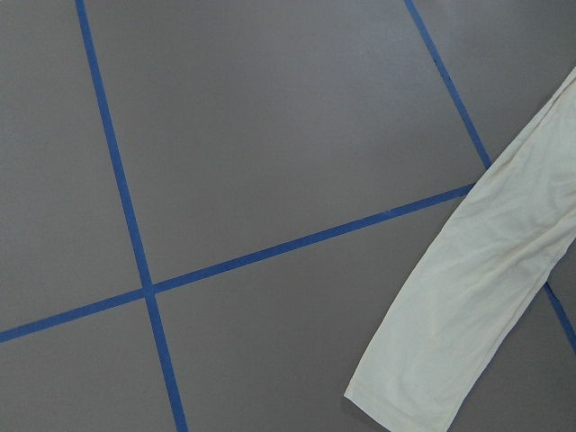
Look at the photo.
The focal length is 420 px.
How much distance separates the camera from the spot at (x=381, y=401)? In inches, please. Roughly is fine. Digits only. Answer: 16
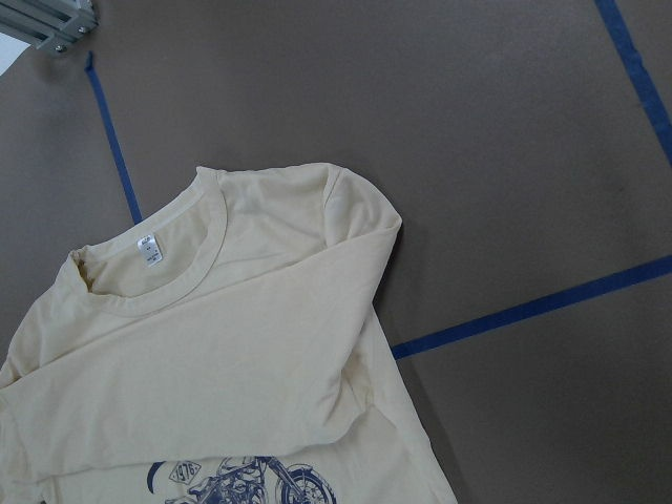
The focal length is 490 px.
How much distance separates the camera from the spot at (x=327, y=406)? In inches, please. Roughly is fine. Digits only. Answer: 14
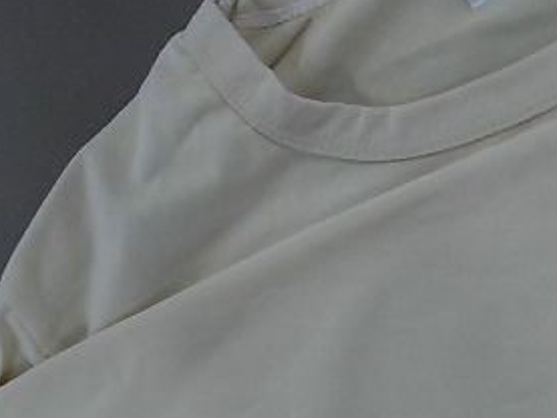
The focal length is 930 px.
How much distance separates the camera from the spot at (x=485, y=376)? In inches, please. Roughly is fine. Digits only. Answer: 12
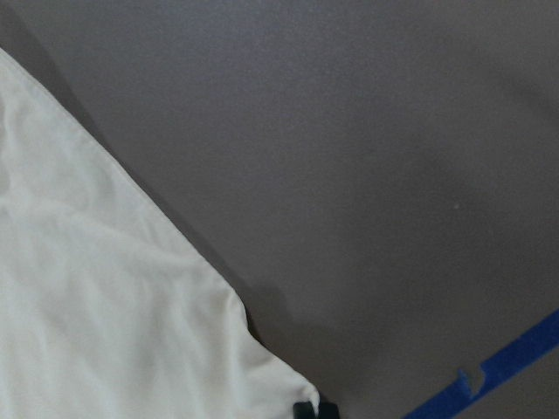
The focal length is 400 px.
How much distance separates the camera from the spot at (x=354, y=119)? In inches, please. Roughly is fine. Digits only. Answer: 7
